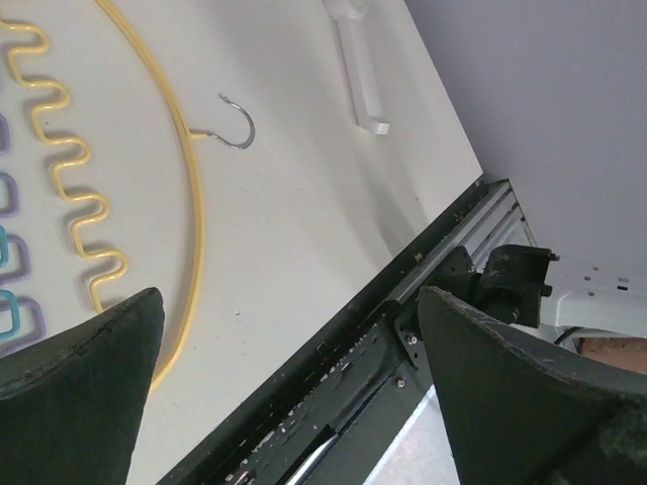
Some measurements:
The black arm-mount bar seen at x=351, y=354 lies roughly three hundred fifty-three millimetres from the fingertips.
